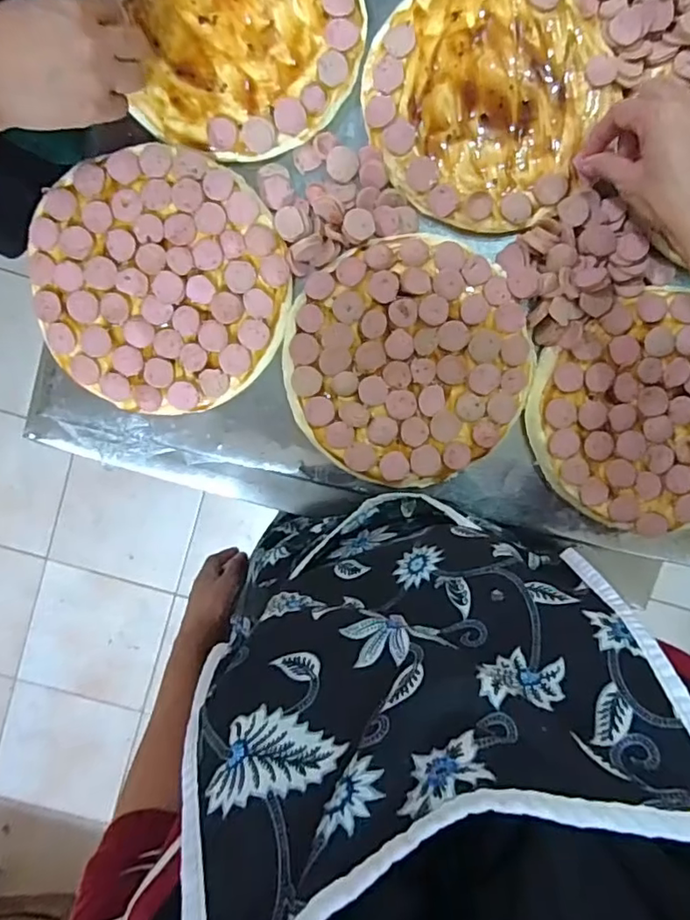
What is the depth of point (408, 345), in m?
0.448
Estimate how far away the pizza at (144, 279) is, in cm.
44.0
